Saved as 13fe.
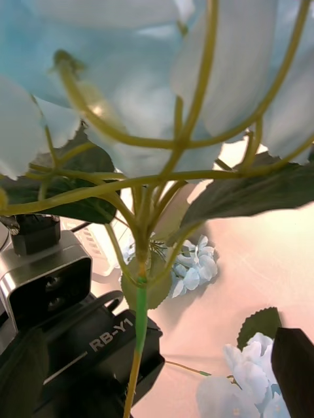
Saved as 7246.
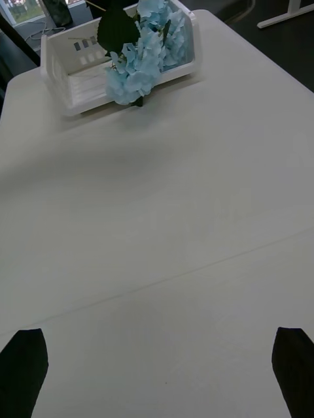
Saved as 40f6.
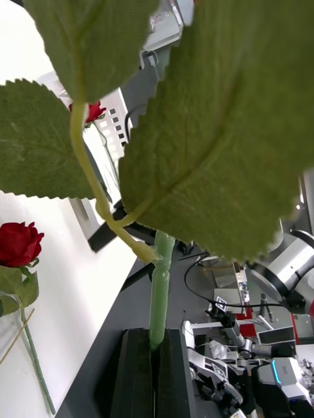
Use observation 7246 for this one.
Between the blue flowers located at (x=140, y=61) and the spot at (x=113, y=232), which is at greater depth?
the blue flowers located at (x=140, y=61)
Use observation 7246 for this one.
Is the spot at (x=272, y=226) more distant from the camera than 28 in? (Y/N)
N
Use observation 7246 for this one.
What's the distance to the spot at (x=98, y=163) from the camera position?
21.1 in
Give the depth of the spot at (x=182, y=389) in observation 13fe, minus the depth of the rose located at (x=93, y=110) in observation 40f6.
-10.6 in
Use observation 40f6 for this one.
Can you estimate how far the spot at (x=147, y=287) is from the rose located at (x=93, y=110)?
91.9 in
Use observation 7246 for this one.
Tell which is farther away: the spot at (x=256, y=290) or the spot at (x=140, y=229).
the spot at (x=140, y=229)
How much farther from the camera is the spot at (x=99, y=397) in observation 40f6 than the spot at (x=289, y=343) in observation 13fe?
60.1 in
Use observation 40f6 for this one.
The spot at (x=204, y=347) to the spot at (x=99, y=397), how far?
101.2 in
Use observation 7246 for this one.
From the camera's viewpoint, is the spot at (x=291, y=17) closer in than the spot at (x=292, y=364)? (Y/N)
N
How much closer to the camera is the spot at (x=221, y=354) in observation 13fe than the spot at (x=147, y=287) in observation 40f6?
92.8 in
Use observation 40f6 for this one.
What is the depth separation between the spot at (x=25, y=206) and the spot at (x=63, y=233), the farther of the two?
3.3 in
